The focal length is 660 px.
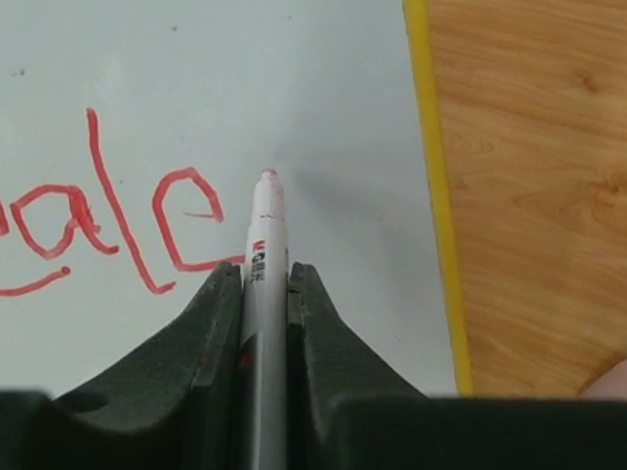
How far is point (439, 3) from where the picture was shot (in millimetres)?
405

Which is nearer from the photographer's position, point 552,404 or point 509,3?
point 552,404

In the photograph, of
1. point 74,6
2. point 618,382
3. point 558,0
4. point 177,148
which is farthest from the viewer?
point 558,0

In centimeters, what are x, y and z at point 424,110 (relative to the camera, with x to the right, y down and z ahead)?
(3.1, -3.6, 18.8)

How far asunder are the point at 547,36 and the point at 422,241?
23.2cm

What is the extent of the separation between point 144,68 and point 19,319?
11.1 centimetres

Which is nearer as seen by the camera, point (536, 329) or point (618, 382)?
point (618, 382)

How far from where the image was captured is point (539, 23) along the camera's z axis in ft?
1.27

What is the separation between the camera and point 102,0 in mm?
171

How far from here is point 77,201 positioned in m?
0.21

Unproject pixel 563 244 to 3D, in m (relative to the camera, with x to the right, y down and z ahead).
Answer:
(0.130, 0.004, 0.350)

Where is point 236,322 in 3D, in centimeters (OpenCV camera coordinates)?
(-1.3, 1.5, 11.4)

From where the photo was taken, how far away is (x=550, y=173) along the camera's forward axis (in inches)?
14.24

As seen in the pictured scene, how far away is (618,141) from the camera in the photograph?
1.182ft

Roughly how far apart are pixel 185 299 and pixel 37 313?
0.179 ft

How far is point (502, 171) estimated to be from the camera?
366 millimetres

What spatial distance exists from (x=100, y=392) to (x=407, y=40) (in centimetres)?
13.1

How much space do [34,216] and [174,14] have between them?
8.4 cm

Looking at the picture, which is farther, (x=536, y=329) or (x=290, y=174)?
(x=536, y=329)

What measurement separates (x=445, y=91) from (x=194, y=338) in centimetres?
31.8

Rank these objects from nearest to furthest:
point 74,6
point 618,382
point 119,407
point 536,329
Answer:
point 119,407 < point 74,6 < point 618,382 < point 536,329

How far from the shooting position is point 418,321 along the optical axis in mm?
235

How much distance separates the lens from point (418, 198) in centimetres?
20.5
